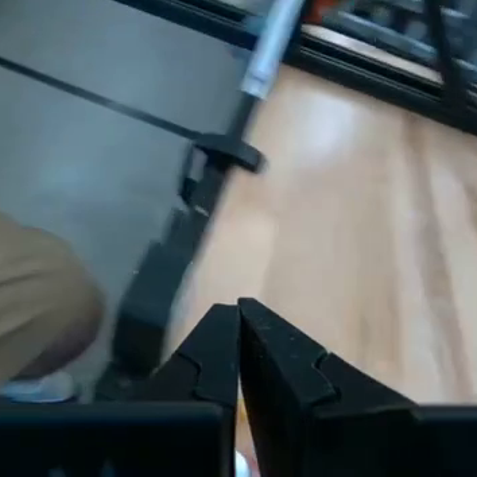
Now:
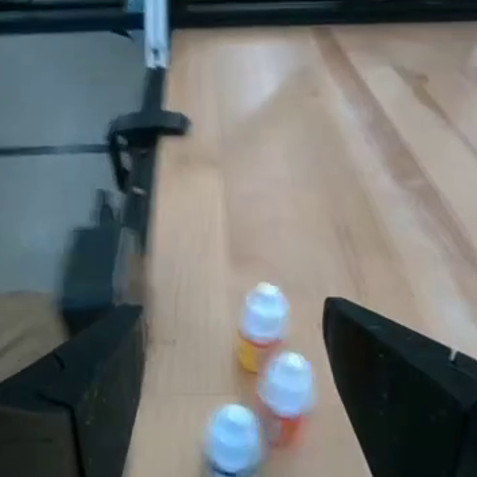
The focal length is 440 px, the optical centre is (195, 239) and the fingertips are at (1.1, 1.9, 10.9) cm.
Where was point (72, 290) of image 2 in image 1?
[132, 301]
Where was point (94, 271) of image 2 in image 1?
[155, 292]
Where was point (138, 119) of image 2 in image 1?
[221, 142]
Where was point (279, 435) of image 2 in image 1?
out of view
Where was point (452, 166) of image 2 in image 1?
out of view
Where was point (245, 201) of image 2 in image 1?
[287, 260]
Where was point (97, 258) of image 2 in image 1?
[161, 281]
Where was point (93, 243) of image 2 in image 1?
[162, 262]
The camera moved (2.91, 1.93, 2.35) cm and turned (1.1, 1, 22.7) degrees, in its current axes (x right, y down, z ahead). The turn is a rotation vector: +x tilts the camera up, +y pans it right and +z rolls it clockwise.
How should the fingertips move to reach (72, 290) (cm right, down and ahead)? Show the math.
Same point in image 1: (132, 301)
Lens distortion: small
Corrected for the turn = (132, 301) rotated by (-1.1, -1, -22.7) degrees = (155, 331)
Parallax in x = 155 - 72 = 83 px
Pixels from centre = 155 - 195 = -40 px
Depth = (focal length * move right - pixels from centre * move ahead) / parallax = (440 * 2.91 - (-40) * 2.35) / 83 = (1280.4 - (-94)) / 83 = 1374.4 / 83 = 16.6 cm
Right of the camera = (x - centre x) * depth / focal length = (72 - 195) * 16.6 / 440 = -4.6 cm
Down from the camera = (y - centre y) * depth / focal length = (290 - 239) * 16.6 / 440 = 1.9 cm
From the fingertips = (right, down, depth) - fingertips = (-4.6, 1.9, 16.6) - (1.1, 1.9, 10.9) = (-5.7, 0.0, 5.7) cm
Between the fingers? no
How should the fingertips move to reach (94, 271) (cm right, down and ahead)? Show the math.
Same point in image 1: (155, 292)
Lens distortion: small
Corrected for the turn = (155, 292) rotated by (-1.1, -1, -22.7) degrees = (173, 313)
Parallax in x = 173 - 94 = 79 px
Pixels from centre = 173 - 195 = -22 px
Depth = (focal length * move right - pixels from centre * move ahead) / parallax = (440 * 2.91 - (-22) * 2.35) / 79 = (1280.4 - (-51.7)) / 79 = 1332.1 / 79 = 16.9 cm
Right of the camera = (x - centre x) * depth / focal length = (94 - 195) * 16.9 / 440 = -3.9 cm
Down from the camera = (y - centre y) * depth / focal length = (271 - 239) * 16.9 / 440 = 1.2 cm
From the fingertips = (right, down, depth) - fingertips = (-3.9, 1.2, 16.9) - (1.1, 1.9, 10.9) = (-5.0, -0.7, 6.0) cm
Between the fingers? no
